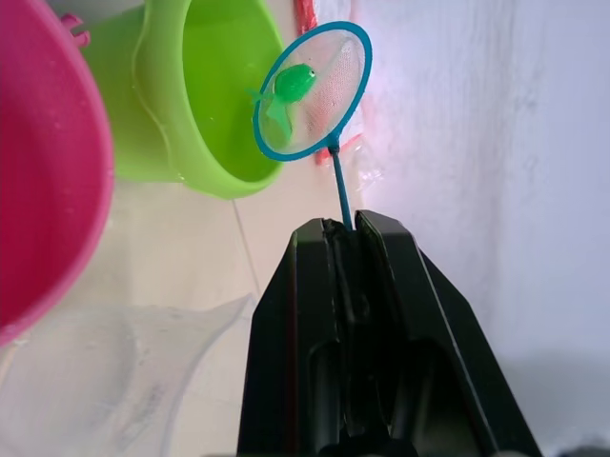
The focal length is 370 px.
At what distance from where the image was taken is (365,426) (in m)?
0.066

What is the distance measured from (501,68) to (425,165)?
194mm

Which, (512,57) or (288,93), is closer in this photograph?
(288,93)

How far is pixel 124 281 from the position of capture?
0.245m

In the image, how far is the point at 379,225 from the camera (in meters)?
0.077

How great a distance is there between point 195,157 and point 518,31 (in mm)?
576

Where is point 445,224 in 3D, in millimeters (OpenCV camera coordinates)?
(275, -3, 731)

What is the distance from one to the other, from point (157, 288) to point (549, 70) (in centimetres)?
60.0

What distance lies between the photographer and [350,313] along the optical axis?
0.216 ft

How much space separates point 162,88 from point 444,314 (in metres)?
0.143

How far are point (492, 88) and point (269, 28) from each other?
1.661 ft

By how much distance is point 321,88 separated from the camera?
0.605 feet

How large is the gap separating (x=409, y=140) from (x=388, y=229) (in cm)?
63.0

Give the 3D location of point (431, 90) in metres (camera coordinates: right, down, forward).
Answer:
(0.207, -0.222, 0.610)

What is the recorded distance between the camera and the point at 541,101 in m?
0.563

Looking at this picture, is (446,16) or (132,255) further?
(446,16)

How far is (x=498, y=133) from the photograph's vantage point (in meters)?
0.620

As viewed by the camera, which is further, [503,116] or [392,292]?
[503,116]

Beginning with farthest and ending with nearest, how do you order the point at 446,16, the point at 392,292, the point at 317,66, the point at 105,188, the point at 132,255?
the point at 446,16 → the point at 132,255 → the point at 317,66 → the point at 105,188 → the point at 392,292

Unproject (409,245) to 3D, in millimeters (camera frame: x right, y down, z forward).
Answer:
(20, 4, 70)

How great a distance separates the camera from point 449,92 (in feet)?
1.993

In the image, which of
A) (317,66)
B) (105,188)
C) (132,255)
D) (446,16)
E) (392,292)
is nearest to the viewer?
(392,292)

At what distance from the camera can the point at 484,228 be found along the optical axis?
2.325 ft
